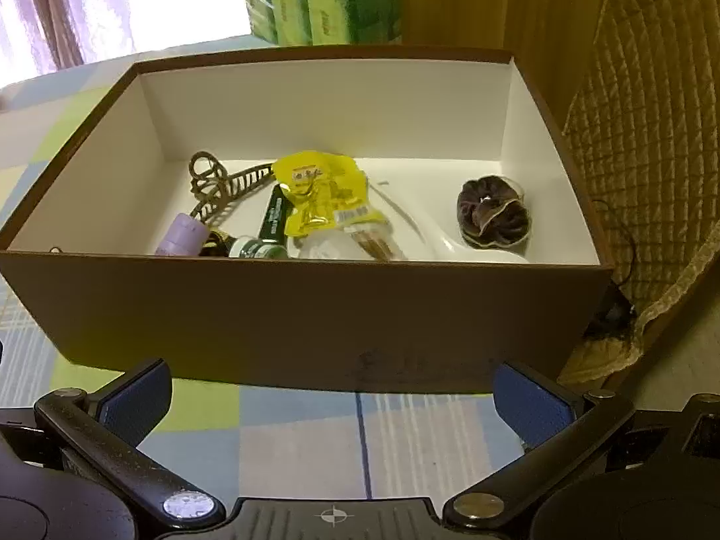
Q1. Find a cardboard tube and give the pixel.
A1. Not in view

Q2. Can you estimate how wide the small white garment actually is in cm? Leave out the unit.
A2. No small white garment in view

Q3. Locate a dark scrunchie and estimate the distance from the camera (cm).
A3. (x=492, y=211), 34.3 centimeters

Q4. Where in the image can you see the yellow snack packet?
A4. (x=325, y=194)

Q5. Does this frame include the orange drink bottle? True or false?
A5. False

